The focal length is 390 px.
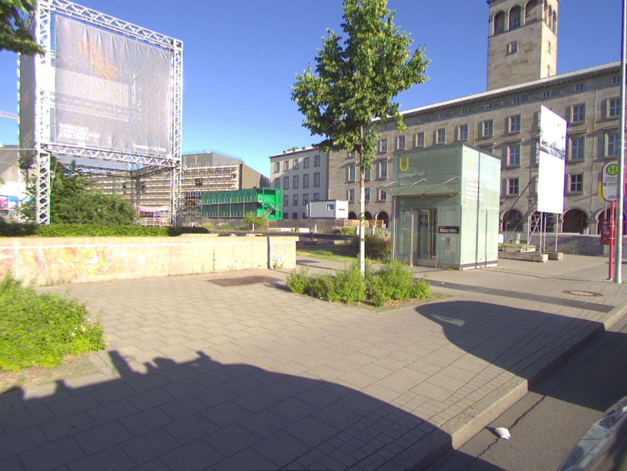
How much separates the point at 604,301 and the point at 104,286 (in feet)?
32.8

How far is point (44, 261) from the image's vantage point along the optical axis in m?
7.44

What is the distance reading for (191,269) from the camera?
9.73 meters

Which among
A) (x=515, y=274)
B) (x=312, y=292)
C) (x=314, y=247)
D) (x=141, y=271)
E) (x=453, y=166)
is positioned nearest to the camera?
(x=312, y=292)

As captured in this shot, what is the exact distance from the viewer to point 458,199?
13.6 meters

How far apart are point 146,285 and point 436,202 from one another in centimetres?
1035

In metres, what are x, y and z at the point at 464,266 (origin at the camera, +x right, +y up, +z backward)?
(5.15, -1.02, -13.66)

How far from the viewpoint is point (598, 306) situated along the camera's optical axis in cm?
765

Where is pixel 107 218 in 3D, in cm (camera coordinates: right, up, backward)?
(-790, 63, -1452)

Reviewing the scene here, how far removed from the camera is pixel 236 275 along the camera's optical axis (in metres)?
9.60

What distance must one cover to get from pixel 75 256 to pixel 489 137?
59073 millimetres

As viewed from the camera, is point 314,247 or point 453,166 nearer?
point 453,166

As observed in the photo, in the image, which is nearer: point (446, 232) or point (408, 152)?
point (446, 232)

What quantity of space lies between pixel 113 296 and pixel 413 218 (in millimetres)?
11121

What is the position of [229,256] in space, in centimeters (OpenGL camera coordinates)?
(-230, -54, -1048)

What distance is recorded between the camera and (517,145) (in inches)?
2140

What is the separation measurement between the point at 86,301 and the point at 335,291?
4.26m

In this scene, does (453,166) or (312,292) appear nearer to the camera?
(312,292)

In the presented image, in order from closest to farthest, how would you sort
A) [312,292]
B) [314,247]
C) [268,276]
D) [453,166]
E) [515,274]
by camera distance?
1. [312,292]
2. [268,276]
3. [515,274]
4. [453,166]
5. [314,247]

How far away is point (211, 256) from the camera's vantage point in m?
10.1

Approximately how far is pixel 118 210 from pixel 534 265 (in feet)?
54.1

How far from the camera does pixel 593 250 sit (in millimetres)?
25018

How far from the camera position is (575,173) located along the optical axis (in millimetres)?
50175
